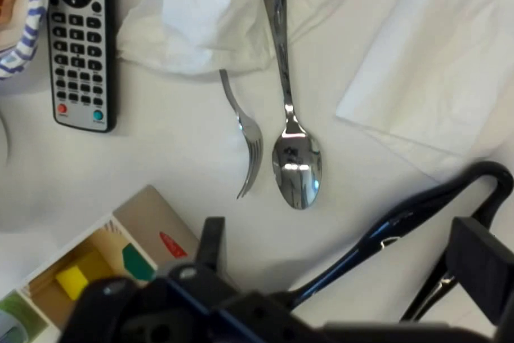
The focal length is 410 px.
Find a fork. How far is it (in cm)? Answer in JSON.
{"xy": [248, 125], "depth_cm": 31.5}
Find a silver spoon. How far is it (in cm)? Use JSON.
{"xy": [296, 151], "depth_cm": 31.6}
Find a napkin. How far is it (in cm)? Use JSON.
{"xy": [456, 73], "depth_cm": 27.1}
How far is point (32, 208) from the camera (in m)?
0.391
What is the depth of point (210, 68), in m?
0.304
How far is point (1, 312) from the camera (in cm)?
35.0
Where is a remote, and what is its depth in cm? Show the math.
Position in the image: (81, 13)
Opposite edges: (50, 57), (115, 56)
Apparent size = sqrt((115 - 50)**2 + (57 - 56)**2) = 65 px
Real size ~ 5.0 cm
Distance = focal length * real size / apparent size = 410 * 5.0 / 65 = 31.5 cm
